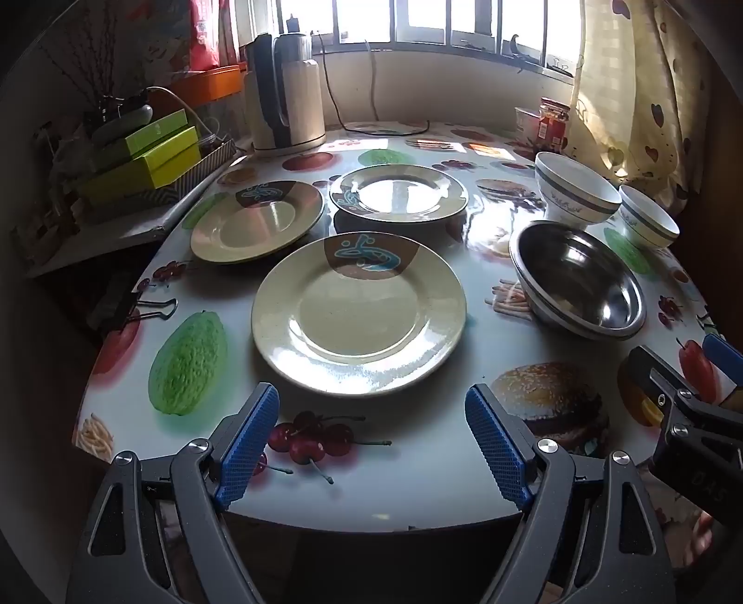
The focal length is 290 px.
- one word, left or right: which side of the plate at (357, 313) is the small bowl at (579, 198) on in the picture?
= right
- Is the plate at (357, 313) narrow enough for the fingers, given they open to 7 cm?
= No
- Is the electric kettle at (282, 78) to the left or right of the small bowl at (579, 198) in the image?
= left
- Relative to the large bowl at (576, 284), how far left/right, up/down and forward/back is the plate at (357, 313), using the camera's directions? Report lengths in cm.
= 19.5 to the left, then 2.6 down, then 0.8 back
- Would getting the electric kettle at (282, 78) to the plate at (357, 313) involve moving it closer to the camera or farther from the camera?
= closer
- Starting from the small bowl at (579, 198), which way in the image do you go to reach the plate at (357, 313): up or down?
= down
- Which way does the electric kettle at (282, 78) have to go in the picture to reach the large bowl at (576, 284)? Up or down?
= down
